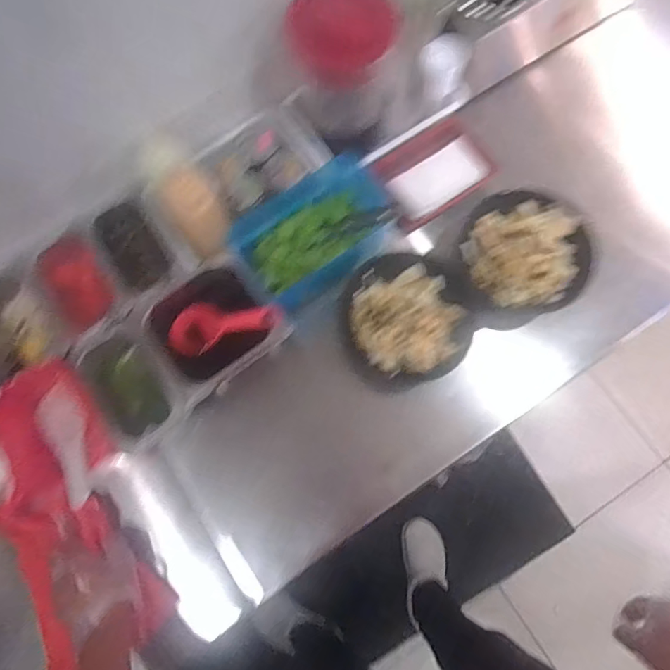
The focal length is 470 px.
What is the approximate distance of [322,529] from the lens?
653mm

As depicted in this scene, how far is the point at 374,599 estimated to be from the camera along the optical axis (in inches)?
51.58

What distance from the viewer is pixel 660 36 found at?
4.255 feet

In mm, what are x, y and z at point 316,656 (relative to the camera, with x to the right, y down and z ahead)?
(-49, 853, 1256)

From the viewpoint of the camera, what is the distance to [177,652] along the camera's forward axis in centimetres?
61.3

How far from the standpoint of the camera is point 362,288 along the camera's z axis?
2.196ft

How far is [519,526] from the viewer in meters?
1.34

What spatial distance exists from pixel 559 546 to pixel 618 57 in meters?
1.40

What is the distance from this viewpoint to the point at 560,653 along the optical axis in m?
1.21

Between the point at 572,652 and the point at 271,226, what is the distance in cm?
130.6

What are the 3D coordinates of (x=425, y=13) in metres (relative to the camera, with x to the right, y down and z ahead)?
(0.118, -0.419, 0.617)

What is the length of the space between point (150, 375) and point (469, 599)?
1.09m

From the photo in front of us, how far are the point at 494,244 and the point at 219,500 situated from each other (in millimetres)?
527

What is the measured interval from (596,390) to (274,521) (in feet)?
3.85

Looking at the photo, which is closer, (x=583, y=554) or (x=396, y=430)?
(x=396, y=430)

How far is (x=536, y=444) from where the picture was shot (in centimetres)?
149.2

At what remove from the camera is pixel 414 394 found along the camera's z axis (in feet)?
2.24

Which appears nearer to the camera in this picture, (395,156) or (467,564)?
(395,156)

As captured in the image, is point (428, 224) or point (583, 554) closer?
point (428, 224)

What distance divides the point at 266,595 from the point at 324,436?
222 millimetres

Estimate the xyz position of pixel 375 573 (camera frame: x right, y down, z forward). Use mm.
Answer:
(111, 655, 1298)
